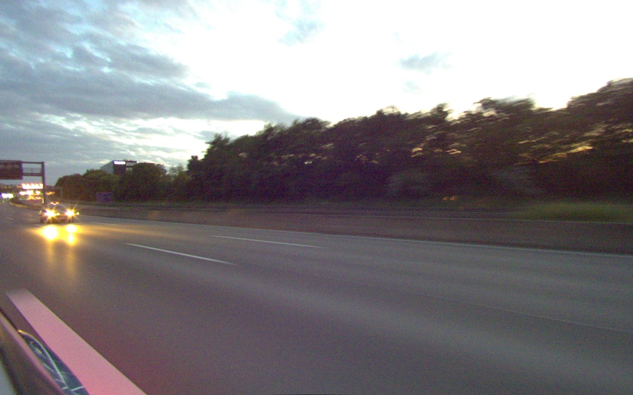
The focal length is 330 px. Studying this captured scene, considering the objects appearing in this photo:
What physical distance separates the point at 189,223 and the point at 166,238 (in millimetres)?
10648

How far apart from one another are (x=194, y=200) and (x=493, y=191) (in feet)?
198

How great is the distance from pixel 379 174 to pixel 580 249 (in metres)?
34.3

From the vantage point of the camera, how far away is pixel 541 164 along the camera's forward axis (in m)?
32.4

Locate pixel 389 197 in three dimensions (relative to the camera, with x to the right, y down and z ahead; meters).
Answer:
(9.80, 0.19, 41.52)

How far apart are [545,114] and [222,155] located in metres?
57.8

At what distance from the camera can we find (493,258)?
26.9ft

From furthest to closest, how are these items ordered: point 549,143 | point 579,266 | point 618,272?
1. point 549,143
2. point 579,266
3. point 618,272

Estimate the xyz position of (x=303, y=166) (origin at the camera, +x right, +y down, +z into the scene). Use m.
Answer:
(-1.30, -4.69, 53.65)

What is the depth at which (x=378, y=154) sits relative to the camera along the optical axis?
147 feet

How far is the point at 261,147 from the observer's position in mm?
65823

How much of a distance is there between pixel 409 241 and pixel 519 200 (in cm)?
2517

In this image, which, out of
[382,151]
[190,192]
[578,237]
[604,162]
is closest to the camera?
[578,237]

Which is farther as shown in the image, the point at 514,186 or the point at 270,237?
the point at 514,186

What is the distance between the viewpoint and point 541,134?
34.7 m

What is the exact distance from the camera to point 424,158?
137ft

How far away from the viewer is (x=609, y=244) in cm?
927

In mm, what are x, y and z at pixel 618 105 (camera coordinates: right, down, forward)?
(28055, -8112, 30050)

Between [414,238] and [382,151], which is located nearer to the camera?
[414,238]

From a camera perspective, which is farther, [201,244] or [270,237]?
[270,237]

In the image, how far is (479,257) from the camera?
28.1 ft

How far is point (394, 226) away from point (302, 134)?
45.8 metres

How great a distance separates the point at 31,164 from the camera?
234 ft
